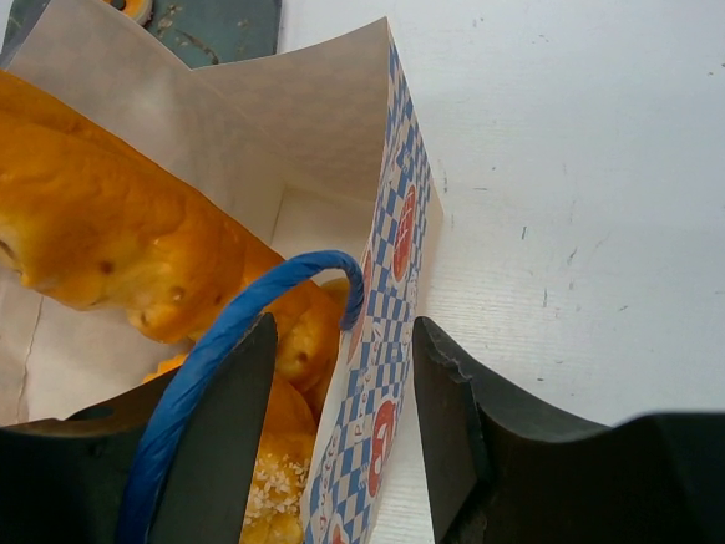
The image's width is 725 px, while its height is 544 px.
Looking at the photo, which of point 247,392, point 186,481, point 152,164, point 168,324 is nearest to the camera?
point 186,481

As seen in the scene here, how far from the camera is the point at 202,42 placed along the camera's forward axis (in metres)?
0.497

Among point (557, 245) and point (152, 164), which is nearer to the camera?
point (152, 164)

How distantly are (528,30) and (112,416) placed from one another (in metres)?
0.499

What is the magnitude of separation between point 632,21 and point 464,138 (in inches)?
7.46

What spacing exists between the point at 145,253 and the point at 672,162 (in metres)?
0.431

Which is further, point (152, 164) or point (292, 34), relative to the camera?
point (292, 34)

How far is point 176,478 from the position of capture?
7.3 centimetres

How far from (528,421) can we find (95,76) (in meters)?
0.252

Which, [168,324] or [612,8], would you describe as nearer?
[168,324]

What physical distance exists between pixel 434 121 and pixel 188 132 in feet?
0.817

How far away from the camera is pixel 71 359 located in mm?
252

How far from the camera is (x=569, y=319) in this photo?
0.413 meters

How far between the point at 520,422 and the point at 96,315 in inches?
9.98

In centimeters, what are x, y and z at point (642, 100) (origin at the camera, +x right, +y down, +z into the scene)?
(25.1, -15.4, 43.4)

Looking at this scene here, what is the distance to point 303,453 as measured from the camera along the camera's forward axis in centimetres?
21.3

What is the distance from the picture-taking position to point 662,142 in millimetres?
426

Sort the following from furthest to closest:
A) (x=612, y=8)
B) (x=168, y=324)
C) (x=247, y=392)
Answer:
1. (x=612, y=8)
2. (x=168, y=324)
3. (x=247, y=392)

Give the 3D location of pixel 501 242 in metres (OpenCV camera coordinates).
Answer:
(0.123, -0.026, 0.431)

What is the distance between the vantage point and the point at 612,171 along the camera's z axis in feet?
1.404

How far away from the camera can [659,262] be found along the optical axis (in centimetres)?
41.0

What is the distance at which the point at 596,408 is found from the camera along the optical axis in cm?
39.9

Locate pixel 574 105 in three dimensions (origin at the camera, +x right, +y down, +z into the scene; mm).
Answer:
(193, -152, 442)
